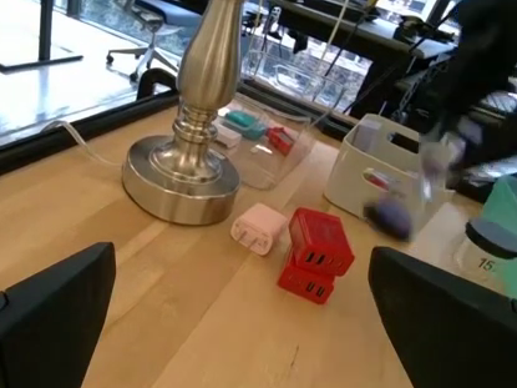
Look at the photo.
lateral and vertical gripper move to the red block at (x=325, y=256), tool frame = right: 9 cm and down: 11 cm
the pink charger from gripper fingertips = 29 cm
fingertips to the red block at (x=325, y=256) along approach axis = 21 cm
